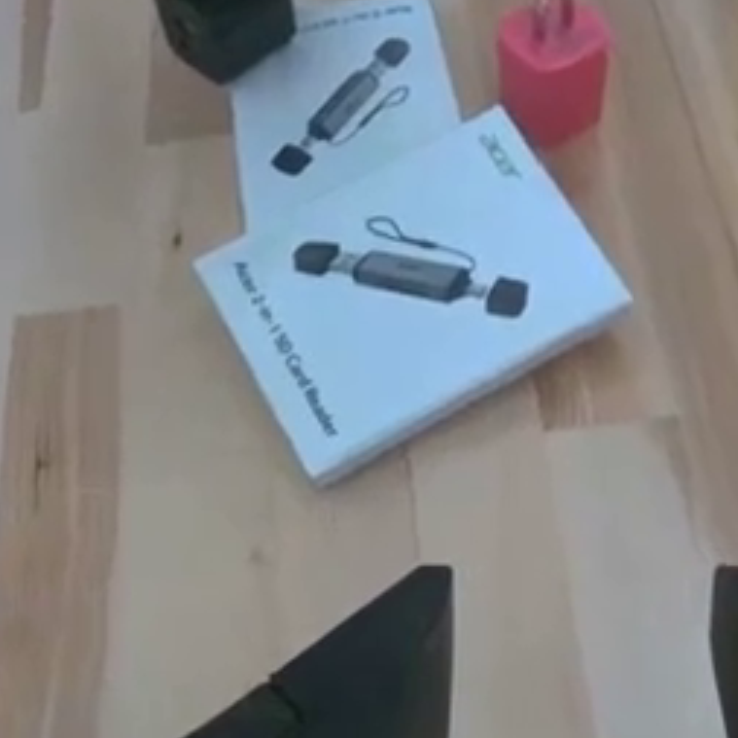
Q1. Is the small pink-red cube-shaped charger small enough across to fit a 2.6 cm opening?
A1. No.

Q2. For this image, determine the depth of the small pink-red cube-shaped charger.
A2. 32.9 cm.

